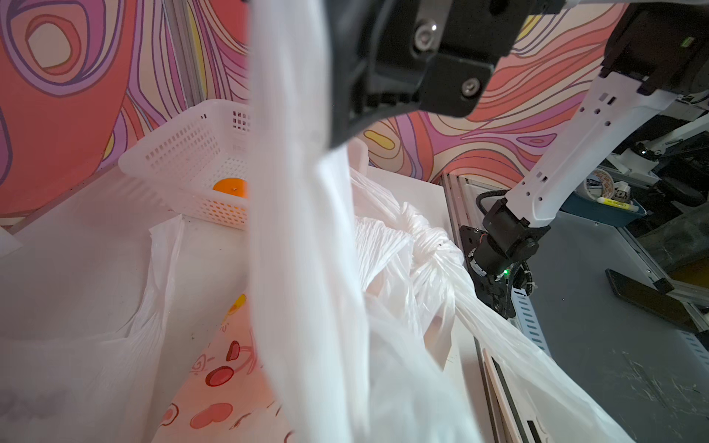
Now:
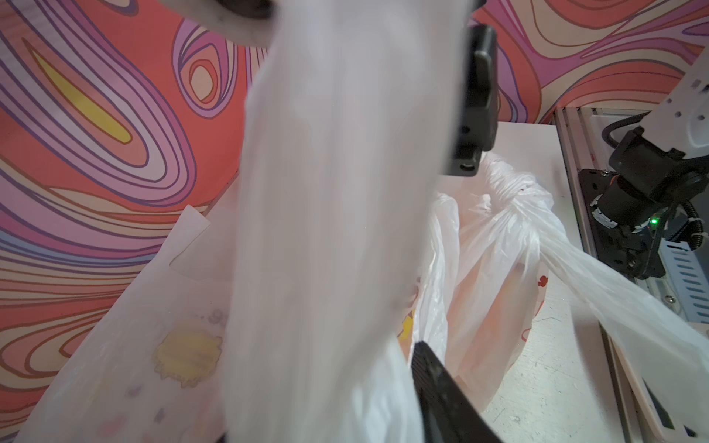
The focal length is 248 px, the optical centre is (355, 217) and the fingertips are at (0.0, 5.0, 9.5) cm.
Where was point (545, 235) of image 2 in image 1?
[459, 290]
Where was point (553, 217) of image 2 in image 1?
[465, 273]
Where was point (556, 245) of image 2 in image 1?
[468, 300]
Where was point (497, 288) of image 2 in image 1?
[420, 340]
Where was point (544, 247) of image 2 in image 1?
[458, 301]
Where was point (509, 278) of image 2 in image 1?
[429, 331]
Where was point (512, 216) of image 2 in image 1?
[433, 270]
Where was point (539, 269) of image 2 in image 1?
[454, 323]
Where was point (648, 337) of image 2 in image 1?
[549, 395]
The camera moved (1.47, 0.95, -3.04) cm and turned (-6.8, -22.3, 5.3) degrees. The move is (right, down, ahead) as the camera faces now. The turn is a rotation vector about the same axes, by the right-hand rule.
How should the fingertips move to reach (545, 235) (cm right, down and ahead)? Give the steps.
Match in image 1: (459, 290)
Lens distortion: small
With the camera's turn undone = (459, 290) rotated by (6.8, 22.3, -5.3) degrees = (605, 258)
Disparity in x = 605 - 545 = 60 px
Pixels from centre = 605 - 355 = 250 px
Depth = (focal length × move right - pixels from centre × move ahead) / disparity = (248 × 1.47 - 250 × (-3.04)) / 60 = (364.56 - (-760)) / 60 = 1124.56 / 60 = 18.7 cm
Right of the camera = (x - centre x) × depth / focal length = (545 - 355) × 18.7 / 248 = 14.3 cm
Down from the camera = (y - centre y) × depth / focal length = (235 - 217) × 18.7 / 248 = 1.4 cm
From the fingertips = (right, down, depth) - fingertips = (14.3, 1.4, 18.7) - (0.0, 5.0, 9.5) = (14.3, -3.6, 9.2) cm
Would closing now pinch that exact spot? no
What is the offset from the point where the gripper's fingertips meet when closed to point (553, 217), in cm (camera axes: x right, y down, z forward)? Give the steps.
Match in image 1: (465, 273)
Lens distortion: small
With the camera's turn undone = (465, 273) rotated by (6.8, 22.3, -5.3) degrees = (615, 236)
Disparity in x = 615 - 553 = 62 px
Pixels from centre = 615 - 355 = 260 px
Depth = (focal length × move right - pixels from centre × move ahead) / disparity = (248 × 1.47 - 260 × (-3.04)) / 62 = (364.56 - (-790.4)) / 62 = 1154.96 / 62 = 18.6 cm
Right of the camera = (x - centre x) × depth / focal length = (553 - 355) × 18.6 / 248 = 14.9 cm
Down from the camera = (y - centre y) × depth / focal length = (217 - 217) × 18.6 / 248 = 0.0 cm
From the fingertips = (right, down, depth) - fingertips = (14.9, 0.0, 18.6) - (0.0, 5.0, 9.5) = (14.9, -5.0, 9.1) cm
Would closing now pinch that exact spot? no
